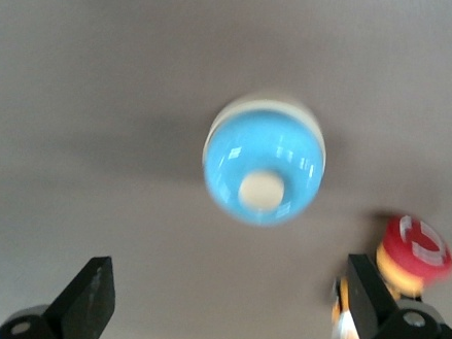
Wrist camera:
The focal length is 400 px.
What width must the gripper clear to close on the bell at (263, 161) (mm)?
58 mm
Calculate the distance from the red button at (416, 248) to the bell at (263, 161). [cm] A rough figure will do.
Approximately 10 cm.
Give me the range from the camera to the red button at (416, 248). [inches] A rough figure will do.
Estimated at 8 in.
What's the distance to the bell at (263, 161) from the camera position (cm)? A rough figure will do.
Close to 18 cm.
